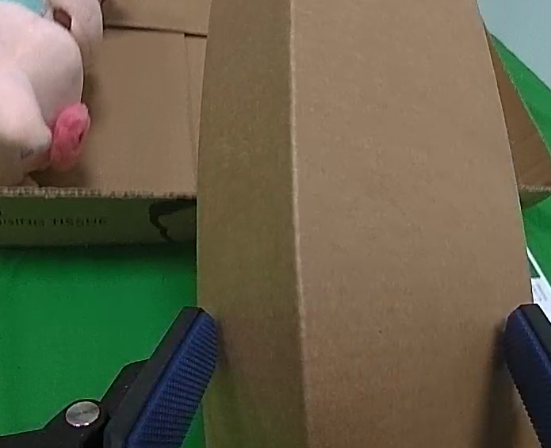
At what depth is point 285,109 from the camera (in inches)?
4.13

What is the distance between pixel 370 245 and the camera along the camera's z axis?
0.334ft

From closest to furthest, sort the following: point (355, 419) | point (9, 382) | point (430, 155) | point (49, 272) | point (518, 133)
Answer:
point (355, 419) → point (430, 155) → point (9, 382) → point (49, 272) → point (518, 133)

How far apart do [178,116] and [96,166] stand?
0.07 metres

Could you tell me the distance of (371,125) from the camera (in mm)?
110

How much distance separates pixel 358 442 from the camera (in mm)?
90

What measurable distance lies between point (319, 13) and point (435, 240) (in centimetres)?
6.2

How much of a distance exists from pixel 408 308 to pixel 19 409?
19.9 centimetres

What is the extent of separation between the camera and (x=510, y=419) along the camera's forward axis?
10.4 cm

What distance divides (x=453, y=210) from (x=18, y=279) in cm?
23.3

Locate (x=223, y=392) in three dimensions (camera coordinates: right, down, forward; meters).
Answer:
(-0.014, 0.043, 0.120)

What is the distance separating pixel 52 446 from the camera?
7.2 cm

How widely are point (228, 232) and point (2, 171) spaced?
0.496 feet

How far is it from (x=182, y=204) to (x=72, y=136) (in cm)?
6.8

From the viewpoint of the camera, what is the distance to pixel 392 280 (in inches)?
4.01

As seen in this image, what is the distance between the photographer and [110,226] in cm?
24.7

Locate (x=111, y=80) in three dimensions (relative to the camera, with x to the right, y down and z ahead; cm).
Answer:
(-11.6, -9.5, 31.4)

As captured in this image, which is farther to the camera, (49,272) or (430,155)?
(49,272)

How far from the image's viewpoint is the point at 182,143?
12.37 inches

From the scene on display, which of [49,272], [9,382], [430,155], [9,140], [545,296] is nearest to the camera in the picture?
[430,155]

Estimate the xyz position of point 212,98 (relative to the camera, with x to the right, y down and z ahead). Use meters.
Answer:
(-0.020, -0.037, 0.143)

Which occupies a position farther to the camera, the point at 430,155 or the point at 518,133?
the point at 518,133

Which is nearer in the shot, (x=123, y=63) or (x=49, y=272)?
(x=49, y=272)
